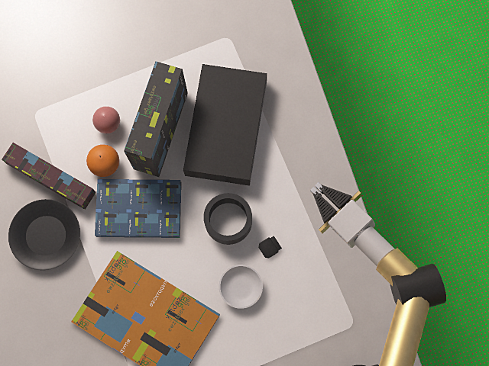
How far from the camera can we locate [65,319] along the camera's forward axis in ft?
6.062

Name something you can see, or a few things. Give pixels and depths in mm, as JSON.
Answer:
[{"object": "plug", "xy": [270, 247], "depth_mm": 1867}]

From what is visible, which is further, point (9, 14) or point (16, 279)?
point (9, 14)

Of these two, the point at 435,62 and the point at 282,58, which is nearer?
the point at 282,58

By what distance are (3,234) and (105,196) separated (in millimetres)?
225

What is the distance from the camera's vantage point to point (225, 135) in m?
1.876

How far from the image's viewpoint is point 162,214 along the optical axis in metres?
1.872

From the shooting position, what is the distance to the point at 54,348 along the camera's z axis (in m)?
1.835

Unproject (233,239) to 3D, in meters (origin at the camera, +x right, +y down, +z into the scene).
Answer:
(-0.022, 0.113, 1.830)

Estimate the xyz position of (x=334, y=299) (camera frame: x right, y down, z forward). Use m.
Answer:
(0.180, 0.234, 1.849)

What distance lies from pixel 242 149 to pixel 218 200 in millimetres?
118

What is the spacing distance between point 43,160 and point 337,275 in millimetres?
641

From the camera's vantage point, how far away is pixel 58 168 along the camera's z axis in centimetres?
187.8

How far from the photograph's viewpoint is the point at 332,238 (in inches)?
73.95

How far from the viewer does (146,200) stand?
6.166 ft

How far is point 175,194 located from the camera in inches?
74.09

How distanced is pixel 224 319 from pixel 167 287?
0.427 feet
